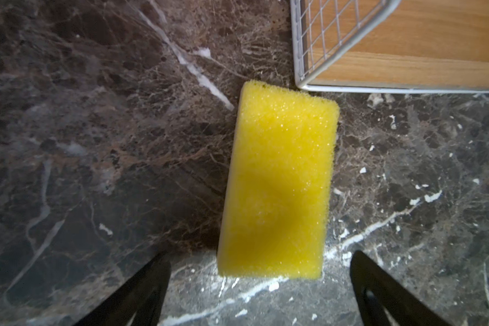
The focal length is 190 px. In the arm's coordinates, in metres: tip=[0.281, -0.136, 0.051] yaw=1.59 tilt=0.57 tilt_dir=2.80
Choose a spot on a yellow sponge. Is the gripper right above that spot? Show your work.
Yellow sponge: at (277, 194)
Going straight down, the gripper lands at: (249, 247)
Gap right in the image ≈ 0.018 m
Gap up in the image ≈ 0.029 m
Image right, in the arm's axes = (cos(yaw), sin(yaw)) = (cos(1.59), sin(1.59)) = (-0.019, 1.000)
Image up, in the arm's axes = (-sin(yaw), cos(yaw)) = (-1.000, -0.019)
Move = gap right × image right + gap up × image up = 0.018 × (-0.019, 1.000) + 0.029 × (-1.000, -0.019) = (-0.029, 0.017) m
New position = tip + move = (0.281, -0.136) + (-0.029, 0.017) = (0.252, -0.119) m
Distance to move = √((-0.029)² + 0.017²) = 0.034 m
Lined up (within 0.02 m)? 0.034 ≥ 0.02, so no
